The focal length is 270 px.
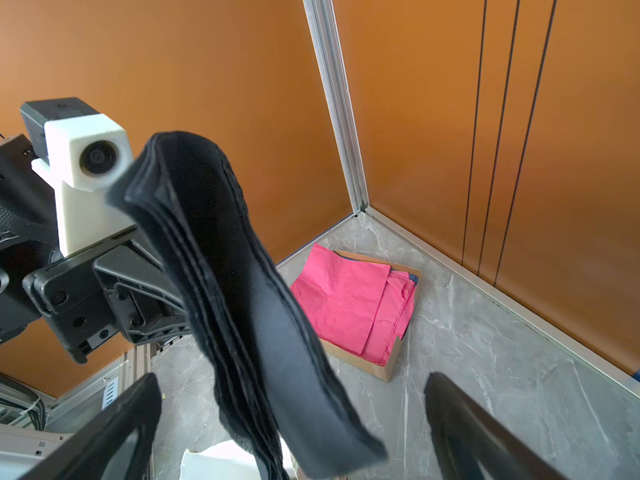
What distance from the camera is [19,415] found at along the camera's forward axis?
0.61m

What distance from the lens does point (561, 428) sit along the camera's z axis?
1.359 feet

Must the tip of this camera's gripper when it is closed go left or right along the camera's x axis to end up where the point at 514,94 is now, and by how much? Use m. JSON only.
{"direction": "right", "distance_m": 0.260}

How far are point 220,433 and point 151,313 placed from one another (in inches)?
18.02

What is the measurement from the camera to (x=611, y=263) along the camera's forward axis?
0.40 m

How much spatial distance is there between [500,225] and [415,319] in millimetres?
221

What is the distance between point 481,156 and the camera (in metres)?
0.46

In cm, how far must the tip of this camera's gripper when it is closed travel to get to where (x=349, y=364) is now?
48.0

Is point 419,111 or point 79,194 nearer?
point 79,194

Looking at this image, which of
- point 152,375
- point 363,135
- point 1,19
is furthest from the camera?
point 363,135

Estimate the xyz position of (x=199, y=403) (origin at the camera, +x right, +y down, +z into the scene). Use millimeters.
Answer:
(-262, 326, 558)

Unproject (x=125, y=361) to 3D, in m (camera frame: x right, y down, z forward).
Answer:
(-0.533, 0.308, 0.686)

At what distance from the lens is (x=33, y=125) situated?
0.12 meters

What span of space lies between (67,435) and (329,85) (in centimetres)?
82.7

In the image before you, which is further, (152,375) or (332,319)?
(332,319)

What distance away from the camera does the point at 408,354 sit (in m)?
0.53

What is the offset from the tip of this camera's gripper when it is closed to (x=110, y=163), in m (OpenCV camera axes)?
(-0.114, -0.091, 0.049)

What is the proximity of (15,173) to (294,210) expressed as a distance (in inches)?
24.68

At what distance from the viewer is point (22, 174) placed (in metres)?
0.17

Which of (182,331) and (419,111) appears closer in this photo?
(182,331)

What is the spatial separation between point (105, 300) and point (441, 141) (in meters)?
0.54

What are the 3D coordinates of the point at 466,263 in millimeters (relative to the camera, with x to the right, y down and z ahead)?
(318, 46, 632)

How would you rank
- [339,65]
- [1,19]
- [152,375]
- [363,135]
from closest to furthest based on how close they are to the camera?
[152,375] < [1,19] < [339,65] < [363,135]

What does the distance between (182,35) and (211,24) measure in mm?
59

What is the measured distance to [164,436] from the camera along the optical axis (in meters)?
0.53

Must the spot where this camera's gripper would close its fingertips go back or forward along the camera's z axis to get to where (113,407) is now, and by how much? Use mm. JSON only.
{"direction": "back", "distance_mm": 24}

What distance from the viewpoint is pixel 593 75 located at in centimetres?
30.9
